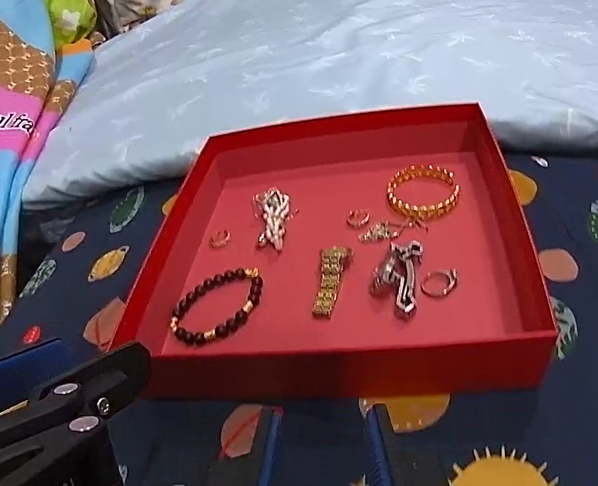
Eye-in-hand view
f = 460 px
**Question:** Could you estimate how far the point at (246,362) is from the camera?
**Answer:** 22.7 cm.

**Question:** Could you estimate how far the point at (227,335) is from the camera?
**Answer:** 29.9 cm.

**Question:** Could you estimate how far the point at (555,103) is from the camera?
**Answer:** 37.0 cm.

